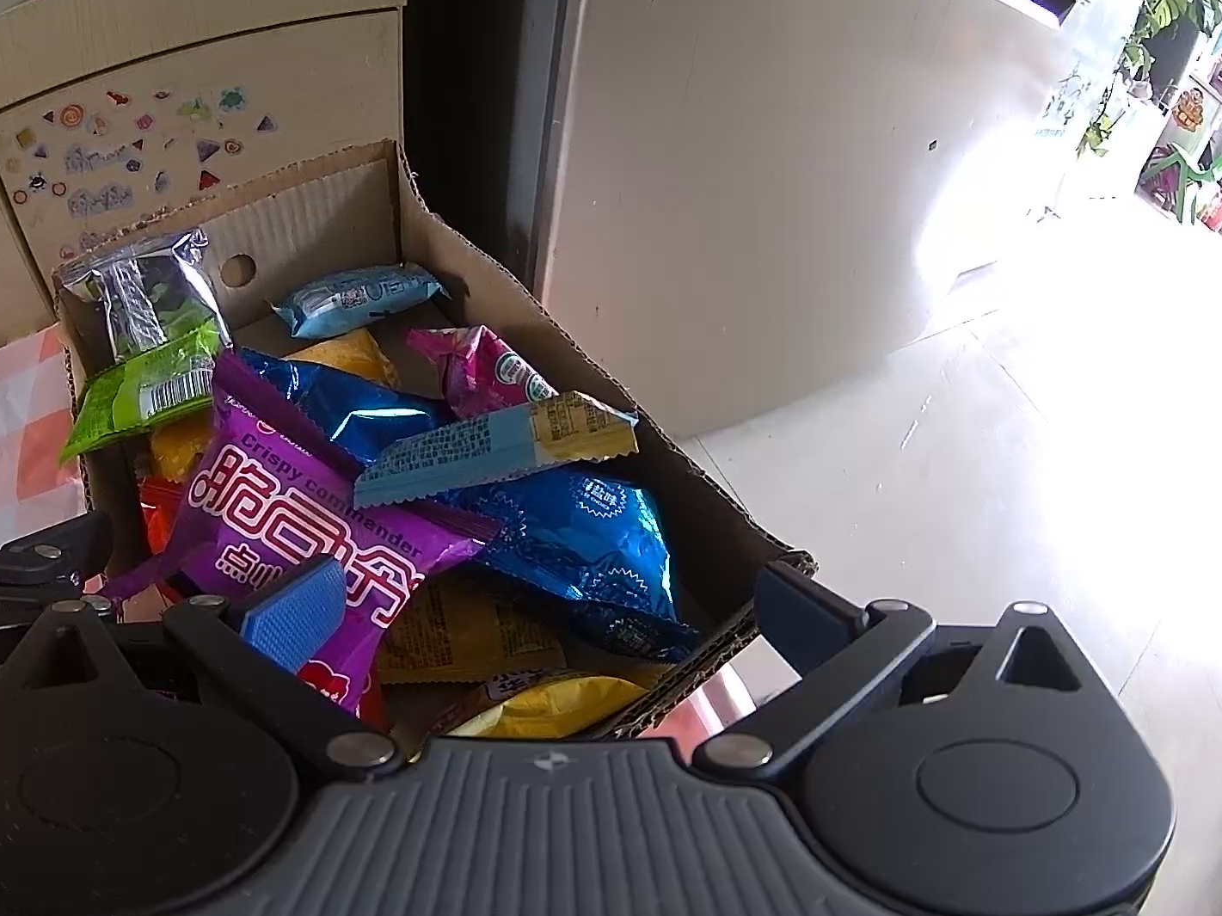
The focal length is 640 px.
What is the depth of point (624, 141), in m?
0.338
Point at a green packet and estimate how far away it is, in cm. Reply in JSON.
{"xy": [139, 387], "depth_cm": 20.8}
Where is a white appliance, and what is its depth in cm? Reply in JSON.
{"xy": [741, 172], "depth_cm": 38.9}
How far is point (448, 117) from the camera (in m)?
0.487
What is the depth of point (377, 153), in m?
0.306
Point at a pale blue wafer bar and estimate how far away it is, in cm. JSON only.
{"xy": [500, 451], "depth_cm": 15.4}
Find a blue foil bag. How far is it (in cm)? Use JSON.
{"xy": [595, 533], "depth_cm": 19.0}
